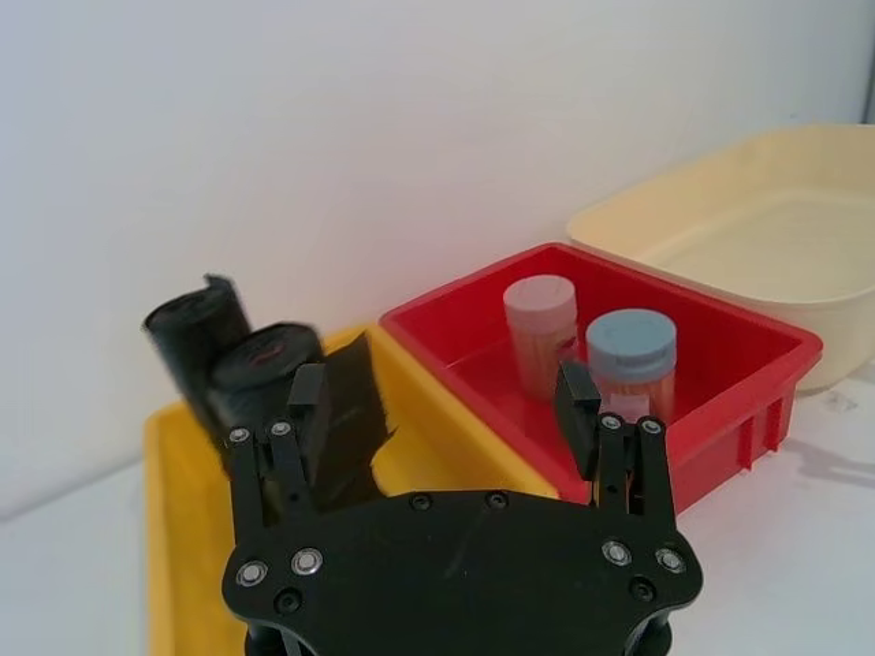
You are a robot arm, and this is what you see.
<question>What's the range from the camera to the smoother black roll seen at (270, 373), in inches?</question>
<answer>8.1 inches</answer>
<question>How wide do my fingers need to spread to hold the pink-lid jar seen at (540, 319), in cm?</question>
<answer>4.5 centimetres</answer>
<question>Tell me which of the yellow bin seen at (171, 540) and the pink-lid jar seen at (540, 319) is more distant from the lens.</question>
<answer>The pink-lid jar</answer>
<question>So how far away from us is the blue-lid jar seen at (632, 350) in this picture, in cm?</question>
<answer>29.8 centimetres</answer>
